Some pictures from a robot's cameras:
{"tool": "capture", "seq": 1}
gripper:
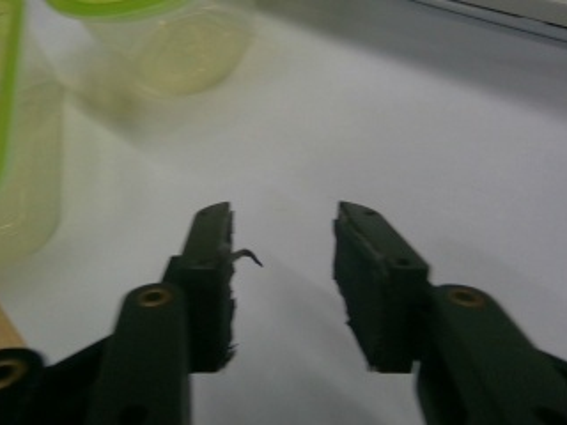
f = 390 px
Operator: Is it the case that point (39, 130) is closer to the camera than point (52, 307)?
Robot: No.
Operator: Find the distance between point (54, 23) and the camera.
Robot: 26.6cm.
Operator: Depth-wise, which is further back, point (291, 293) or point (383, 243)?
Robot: Point (291, 293).
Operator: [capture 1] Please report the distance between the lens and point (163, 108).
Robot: 20.4cm.
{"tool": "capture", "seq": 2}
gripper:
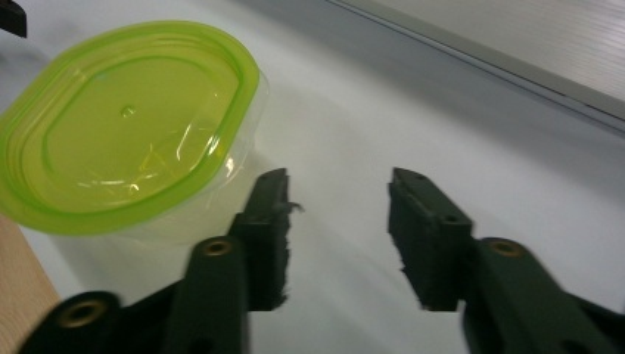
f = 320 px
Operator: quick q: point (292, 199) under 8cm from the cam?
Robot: No.
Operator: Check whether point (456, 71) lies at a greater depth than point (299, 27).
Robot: No.
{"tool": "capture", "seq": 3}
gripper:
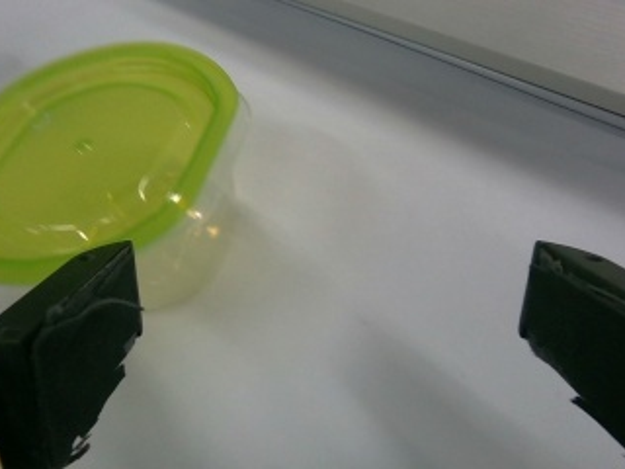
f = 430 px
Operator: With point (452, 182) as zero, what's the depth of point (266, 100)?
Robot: 4.4cm.
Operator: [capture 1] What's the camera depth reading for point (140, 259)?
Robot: 16.4cm.
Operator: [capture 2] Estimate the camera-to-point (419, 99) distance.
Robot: 18.8cm.
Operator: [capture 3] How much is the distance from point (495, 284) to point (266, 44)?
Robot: 19.0cm.
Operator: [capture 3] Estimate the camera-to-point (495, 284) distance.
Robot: 15.9cm.
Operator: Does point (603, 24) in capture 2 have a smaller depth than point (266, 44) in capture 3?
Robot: Yes.
